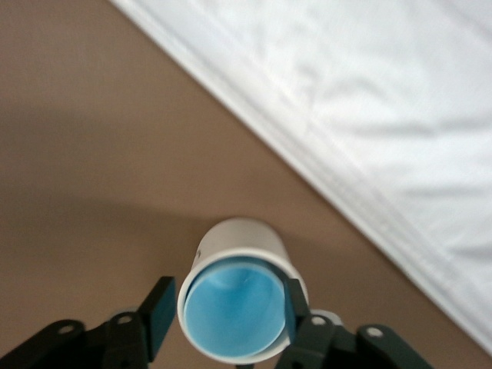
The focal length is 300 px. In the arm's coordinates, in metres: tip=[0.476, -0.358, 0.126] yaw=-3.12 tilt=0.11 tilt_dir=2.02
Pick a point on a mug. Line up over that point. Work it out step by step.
Mug: at (239, 236)
Where the gripper would land: (230, 261)
Offset right in the picture ≈ 0.007 m
Offset up in the picture ≈ 0.009 m
Picture right, in the arm's axes = (cos(yaw), sin(yaw)) = (cos(-3.12), sin(-3.12)) = (-1.000, -0.022)
Picture up, in the arm's axes = (-sin(yaw), cos(yaw)) = (0.022, -1.000)
Move = offset right · picture right + offset up · picture up = 0.007 · (-1.000, -0.022) + 0.009 · (0.022, -1.000) = (-0.007, -0.009) m
Goal = tip + move = (0.476, -0.358) + (-0.007, -0.009) = (0.469, -0.367) m
Distance to move = √((-0.007)² + (-0.009)²) = 0.011 m
Lined up before the move (within 0.02 m)? 0.011 < 0.02, so yes
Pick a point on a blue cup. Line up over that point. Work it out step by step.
Blue cup: at (231, 312)
Where the gripper would land: (230, 261)
Offset right in the picture ≈ -0.001 m
Offset up in the picture ≈ -0.063 m
Picture right, in the arm's axes = (cos(yaw), sin(yaw)) = (cos(-3.12), sin(-3.12)) = (-1.000, -0.022)
Picture up, in the arm's axes = (-sin(yaw), cos(yaw)) = (0.022, -1.000)
Move = offset right · picture right + offset up · picture up = -0.001 · (-1.000, -0.022) + (-0.063) · (0.022, -1.000) = (0.000, 0.063) m
Goal = tip + move = (0.476, -0.358) + (0.000, 0.063) = (0.476, -0.295) m
Distance to move = √(0.000² + 0.063²) = 0.063 m
Lined up before the move (within 0.02 m)? 0.063 ≥ 0.02, so no
